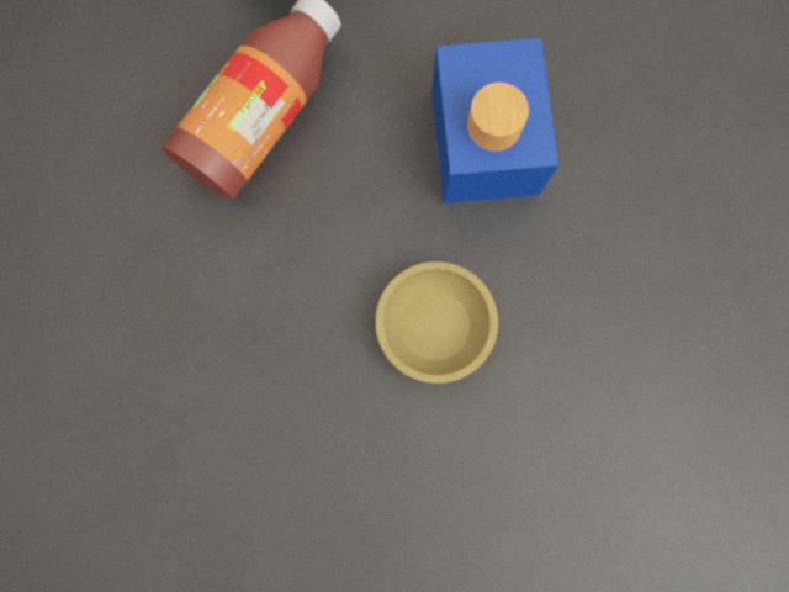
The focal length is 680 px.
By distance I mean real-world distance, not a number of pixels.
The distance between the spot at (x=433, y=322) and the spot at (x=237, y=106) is 17.5 cm.
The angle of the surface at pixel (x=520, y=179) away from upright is 0 deg.
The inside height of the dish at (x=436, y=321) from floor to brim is 1.8 cm.
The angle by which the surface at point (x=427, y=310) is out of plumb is 90 deg.
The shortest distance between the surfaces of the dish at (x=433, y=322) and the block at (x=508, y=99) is 4.4 cm.
